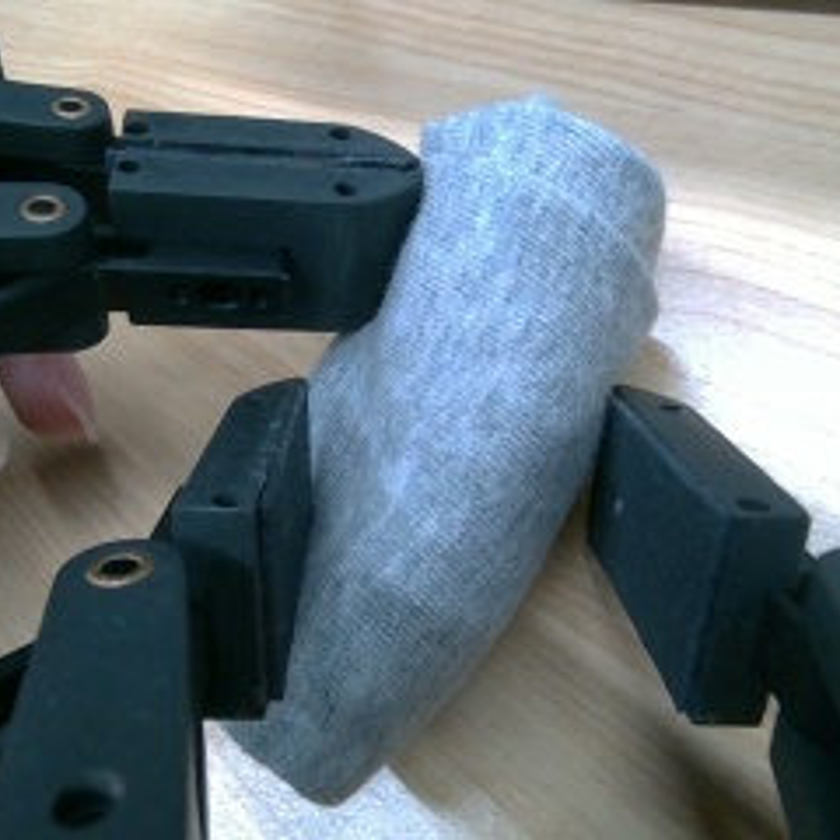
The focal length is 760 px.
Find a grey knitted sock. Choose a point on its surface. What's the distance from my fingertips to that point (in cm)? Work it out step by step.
Where the fingertips would meet: at (450, 464), depth ≈ 11.2 cm
Grey knitted sock: at (456, 393), depth ≈ 8.3 cm
Forward = object depth - fingertip depth = 8.3 - 11.2 = -2.9 cm
Right of the fingertips ≈ -0.2 cm
Down from the fingertips ≈ -0.9 cm
Straight-line distance = sqrt(forward^2 + right^2 + down^2) = sqrt((-2.9)^2 + (-0.2)^2 + (-0.9)^2) = 3.0 cm
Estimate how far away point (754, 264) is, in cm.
12.0
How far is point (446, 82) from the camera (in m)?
0.172
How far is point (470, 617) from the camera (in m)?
0.082
